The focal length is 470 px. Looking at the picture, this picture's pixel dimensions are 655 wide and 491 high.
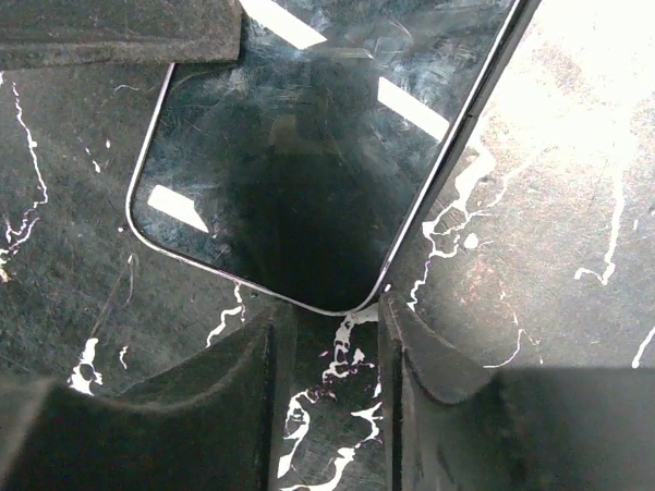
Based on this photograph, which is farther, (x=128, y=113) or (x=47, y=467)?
(x=128, y=113)

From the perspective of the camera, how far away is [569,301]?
14.2 centimetres

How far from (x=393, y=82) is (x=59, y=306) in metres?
0.137

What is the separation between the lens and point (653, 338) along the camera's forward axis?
0.142 metres

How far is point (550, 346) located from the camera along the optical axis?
0.484ft

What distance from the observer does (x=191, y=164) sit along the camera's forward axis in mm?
122

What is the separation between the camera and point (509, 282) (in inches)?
5.66

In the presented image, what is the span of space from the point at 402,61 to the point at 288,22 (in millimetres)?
28

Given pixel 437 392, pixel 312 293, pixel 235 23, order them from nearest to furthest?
pixel 437 392, pixel 235 23, pixel 312 293

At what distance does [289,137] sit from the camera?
0.117 meters

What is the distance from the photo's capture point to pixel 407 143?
4.58 inches

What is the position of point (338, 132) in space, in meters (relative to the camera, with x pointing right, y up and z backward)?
(0.003, 0.028, -0.116)

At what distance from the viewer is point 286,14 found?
0.364 feet

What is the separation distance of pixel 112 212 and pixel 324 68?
87 millimetres

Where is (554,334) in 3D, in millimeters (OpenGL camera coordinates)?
(73, -29, -146)

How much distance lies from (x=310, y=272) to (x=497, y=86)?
73 mm

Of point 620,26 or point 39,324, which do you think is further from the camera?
point 39,324

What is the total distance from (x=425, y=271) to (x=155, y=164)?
0.273 ft

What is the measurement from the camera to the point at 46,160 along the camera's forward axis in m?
0.155

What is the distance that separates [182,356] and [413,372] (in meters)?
0.110

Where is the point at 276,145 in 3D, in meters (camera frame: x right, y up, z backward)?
(-0.012, 0.025, -0.118)

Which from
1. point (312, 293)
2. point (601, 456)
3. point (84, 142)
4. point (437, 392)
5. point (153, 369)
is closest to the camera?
point (601, 456)

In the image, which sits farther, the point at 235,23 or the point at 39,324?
the point at 39,324
